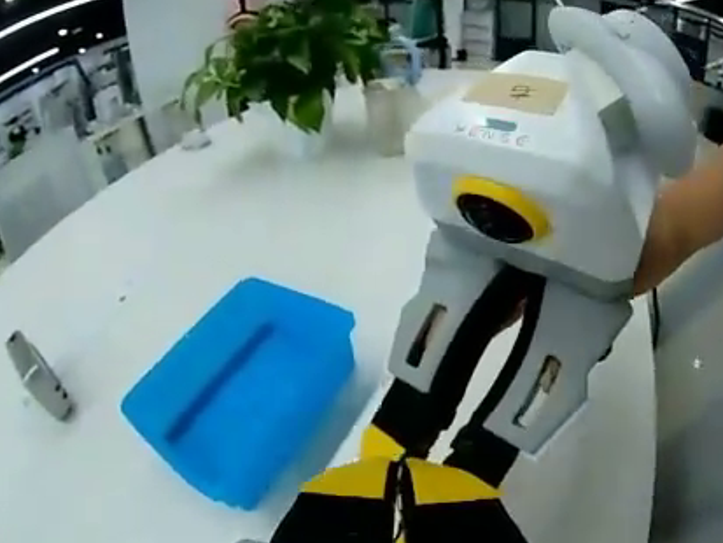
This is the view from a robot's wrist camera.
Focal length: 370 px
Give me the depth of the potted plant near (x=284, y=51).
511 mm from the camera.

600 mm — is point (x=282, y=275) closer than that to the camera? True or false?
true

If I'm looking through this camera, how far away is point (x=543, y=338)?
Maybe 114 mm.

